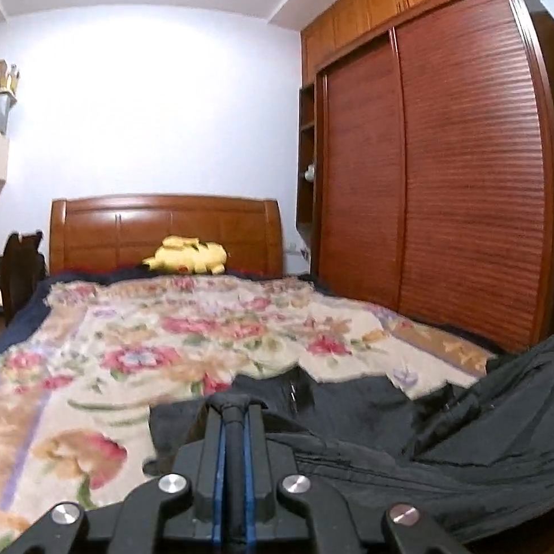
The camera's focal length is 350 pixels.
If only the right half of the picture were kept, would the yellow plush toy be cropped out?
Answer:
yes
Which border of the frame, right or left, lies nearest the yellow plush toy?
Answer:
left
